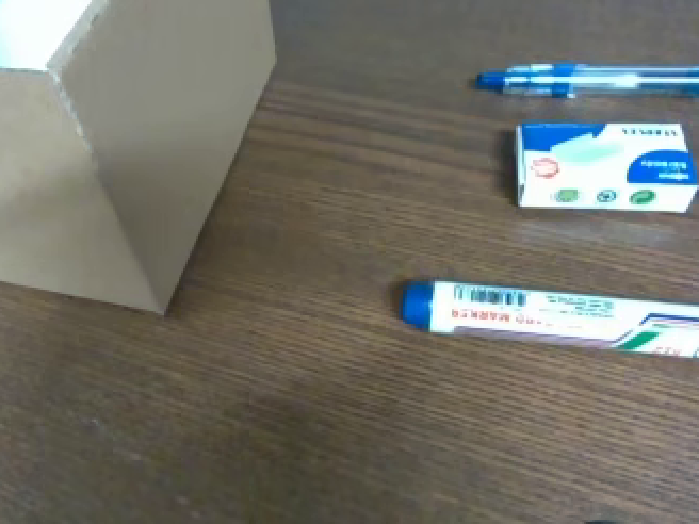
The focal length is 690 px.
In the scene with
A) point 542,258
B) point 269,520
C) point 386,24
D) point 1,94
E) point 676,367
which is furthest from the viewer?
point 386,24

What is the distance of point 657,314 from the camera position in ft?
0.685

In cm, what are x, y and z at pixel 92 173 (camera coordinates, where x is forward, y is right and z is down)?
(17.2, -6.6, -2.3)

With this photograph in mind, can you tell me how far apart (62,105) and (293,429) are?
0.369 feet

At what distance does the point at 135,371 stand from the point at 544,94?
187mm

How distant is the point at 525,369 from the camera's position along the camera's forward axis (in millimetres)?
216

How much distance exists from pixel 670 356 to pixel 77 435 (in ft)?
0.591

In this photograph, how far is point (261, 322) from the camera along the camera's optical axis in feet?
0.748

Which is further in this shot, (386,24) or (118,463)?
(386,24)

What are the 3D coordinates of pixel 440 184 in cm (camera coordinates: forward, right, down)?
(26.1, 3.2, -2.8)

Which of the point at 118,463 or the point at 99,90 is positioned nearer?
the point at 99,90

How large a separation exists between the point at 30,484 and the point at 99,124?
0.366ft

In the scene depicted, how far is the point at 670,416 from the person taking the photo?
207mm

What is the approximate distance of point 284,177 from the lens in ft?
0.871

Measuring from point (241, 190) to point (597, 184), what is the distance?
0.122 m

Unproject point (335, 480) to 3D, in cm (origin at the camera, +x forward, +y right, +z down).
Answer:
(19.6, -0.4, 6.2)

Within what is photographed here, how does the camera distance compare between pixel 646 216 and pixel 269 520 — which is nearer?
pixel 269 520

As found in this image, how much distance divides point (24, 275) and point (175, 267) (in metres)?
0.056

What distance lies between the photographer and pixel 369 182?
262 millimetres

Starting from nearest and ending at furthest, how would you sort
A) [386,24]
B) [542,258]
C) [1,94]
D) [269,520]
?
[1,94], [269,520], [542,258], [386,24]

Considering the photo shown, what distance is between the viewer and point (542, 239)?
24.4 cm

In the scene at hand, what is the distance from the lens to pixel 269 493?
19.4 centimetres

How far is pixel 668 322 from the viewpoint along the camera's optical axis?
0.681ft
